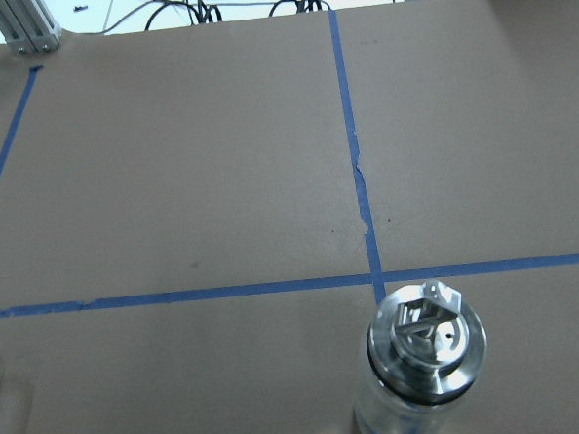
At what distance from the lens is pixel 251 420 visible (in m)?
0.343

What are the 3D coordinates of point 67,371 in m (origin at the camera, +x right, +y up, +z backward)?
(-0.184, -0.128, -0.375)

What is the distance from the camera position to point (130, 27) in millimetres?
797

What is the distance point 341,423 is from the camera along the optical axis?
0.337 metres

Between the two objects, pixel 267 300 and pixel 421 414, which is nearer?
pixel 421 414

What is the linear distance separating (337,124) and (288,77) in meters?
0.099

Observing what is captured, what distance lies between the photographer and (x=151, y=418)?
1.147 ft

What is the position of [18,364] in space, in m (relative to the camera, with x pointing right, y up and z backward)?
(-0.230, -0.125, -0.382)

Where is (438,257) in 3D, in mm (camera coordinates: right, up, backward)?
(133, -37, -405)

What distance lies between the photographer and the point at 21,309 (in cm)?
40.9

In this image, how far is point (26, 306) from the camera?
410 millimetres

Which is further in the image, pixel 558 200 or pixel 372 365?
pixel 558 200

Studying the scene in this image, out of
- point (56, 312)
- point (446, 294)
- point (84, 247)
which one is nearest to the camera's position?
point (446, 294)

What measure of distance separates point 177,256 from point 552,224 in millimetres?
349

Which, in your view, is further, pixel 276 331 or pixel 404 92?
pixel 404 92

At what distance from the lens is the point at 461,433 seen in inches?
12.90

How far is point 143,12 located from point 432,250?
70.1cm

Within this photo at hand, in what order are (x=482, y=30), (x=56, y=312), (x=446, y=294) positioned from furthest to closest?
(x=482, y=30)
(x=56, y=312)
(x=446, y=294)

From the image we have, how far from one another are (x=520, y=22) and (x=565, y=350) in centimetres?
42.0

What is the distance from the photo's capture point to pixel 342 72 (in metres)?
0.547

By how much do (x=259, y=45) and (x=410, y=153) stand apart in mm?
255

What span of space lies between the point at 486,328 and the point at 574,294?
8.3 centimetres

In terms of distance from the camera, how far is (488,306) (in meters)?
0.377
